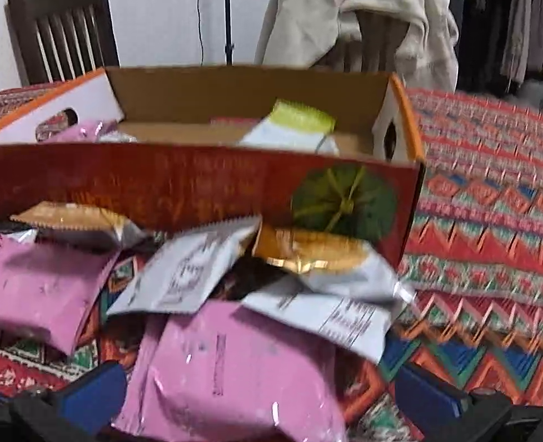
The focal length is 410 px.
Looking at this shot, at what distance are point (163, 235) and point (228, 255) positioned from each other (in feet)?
0.256

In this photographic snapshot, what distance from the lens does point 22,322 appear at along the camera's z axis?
6.97 inches

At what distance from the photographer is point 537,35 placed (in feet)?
7.831

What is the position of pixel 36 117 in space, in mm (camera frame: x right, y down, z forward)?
(-218, -102, 335)

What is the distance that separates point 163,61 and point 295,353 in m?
1.567

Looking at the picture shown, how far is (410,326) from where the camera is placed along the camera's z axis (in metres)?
0.201

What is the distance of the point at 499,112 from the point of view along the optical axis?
55.6cm

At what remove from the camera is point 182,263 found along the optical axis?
20.3 cm

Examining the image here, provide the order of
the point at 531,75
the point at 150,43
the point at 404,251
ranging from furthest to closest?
the point at 531,75 > the point at 150,43 > the point at 404,251

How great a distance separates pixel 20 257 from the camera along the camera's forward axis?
8.45 inches

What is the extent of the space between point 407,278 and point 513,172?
23.6 centimetres

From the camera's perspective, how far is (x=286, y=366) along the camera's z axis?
0.519ft

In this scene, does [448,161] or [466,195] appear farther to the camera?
[448,161]

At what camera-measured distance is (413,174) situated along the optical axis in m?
0.204

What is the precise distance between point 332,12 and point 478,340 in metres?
1.075

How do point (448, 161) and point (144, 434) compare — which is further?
point (448, 161)

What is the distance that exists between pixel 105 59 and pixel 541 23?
2.929 metres

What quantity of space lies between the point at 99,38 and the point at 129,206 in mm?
1081

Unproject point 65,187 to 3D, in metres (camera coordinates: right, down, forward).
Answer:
(-0.137, -0.025, 0.253)

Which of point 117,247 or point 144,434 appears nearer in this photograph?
point 144,434

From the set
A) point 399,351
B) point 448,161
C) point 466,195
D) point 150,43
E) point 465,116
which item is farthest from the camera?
point 150,43

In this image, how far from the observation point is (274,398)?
0.147m

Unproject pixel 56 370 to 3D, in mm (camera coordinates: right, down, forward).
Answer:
(-106, 71, 173)
